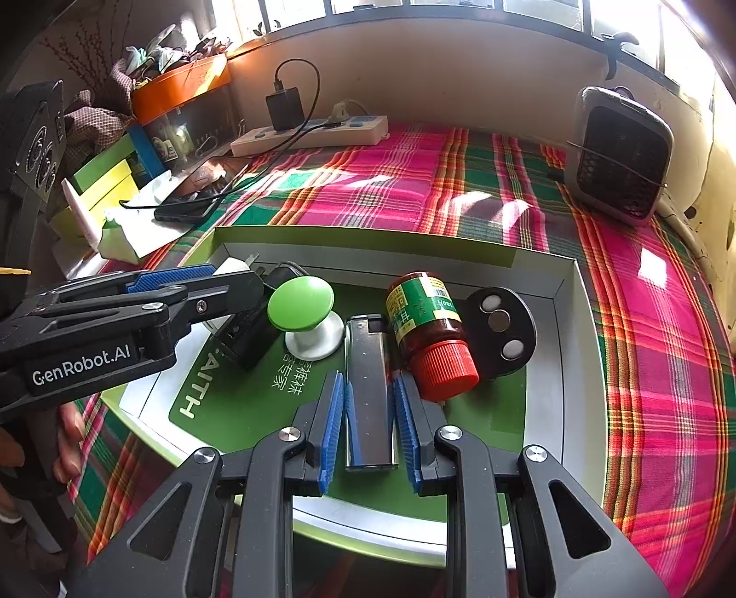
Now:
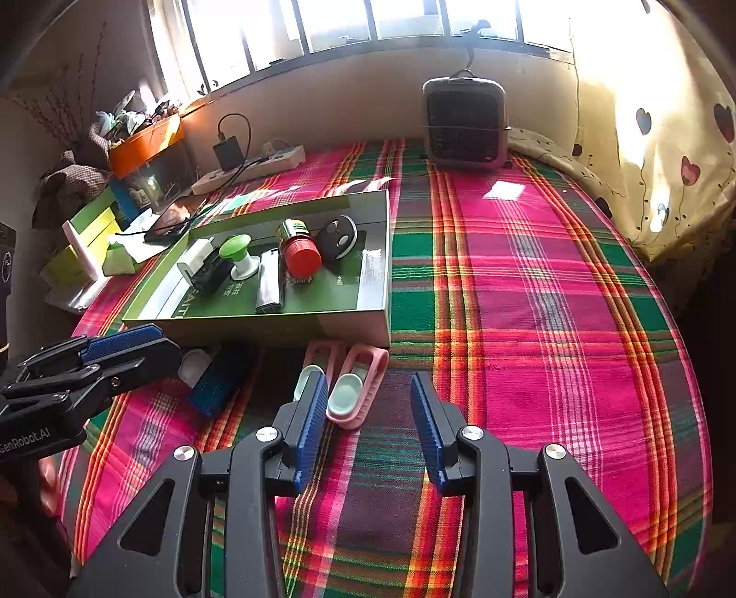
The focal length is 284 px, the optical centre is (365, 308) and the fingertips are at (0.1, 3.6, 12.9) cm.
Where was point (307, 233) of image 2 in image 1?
[459, 323]
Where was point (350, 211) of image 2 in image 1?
[508, 273]
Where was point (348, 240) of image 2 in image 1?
[524, 352]
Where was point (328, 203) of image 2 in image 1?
[473, 250]
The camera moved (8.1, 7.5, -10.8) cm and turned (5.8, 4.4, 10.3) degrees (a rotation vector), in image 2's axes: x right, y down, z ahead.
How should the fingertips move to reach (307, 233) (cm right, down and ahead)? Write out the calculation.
In image 1: (459, 323)
Lens distortion: small
With the camera's turn undone = (459, 323) rotated by (-5.8, -4.4, -10.3) degrees = (440, 336)
Disparity in x = 440 - 307 = 133 px
Pixels from centre = 440 - 365 = 75 px
Depth = (focal length · move right - pixels from centre · move ahead) / disparity = (284 · 8.1 - 75 · (-10.8)) / 133 = (2300.4 - (-810)) / 133 = 3110.4 / 133 = 23.4 cm
Right of the camera ≈ -5.1 cm
Down from the camera ≈ -6.4 cm
Offset = (right, down, depth) - fingertips = (-5.1, -6.4, 23.4) - (0.1, 3.6, 12.9) = (-5.2, -10.0, 10.5) cm
If I closed now, would that point be between the fingertips? no
